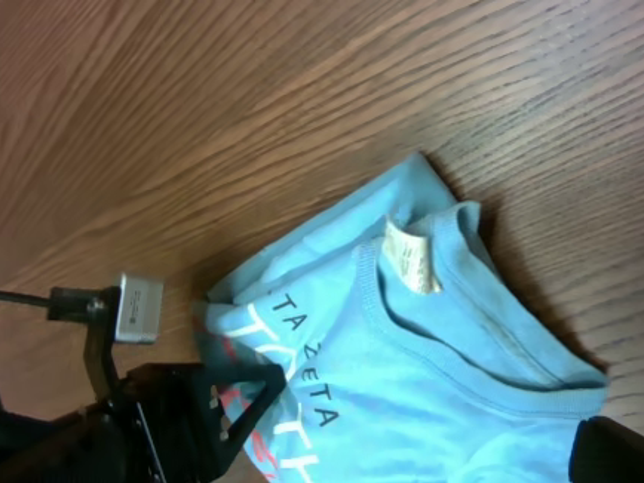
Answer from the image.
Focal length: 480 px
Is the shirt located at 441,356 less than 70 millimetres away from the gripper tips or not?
No
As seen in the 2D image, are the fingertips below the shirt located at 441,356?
Yes
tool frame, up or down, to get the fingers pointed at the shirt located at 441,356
Down
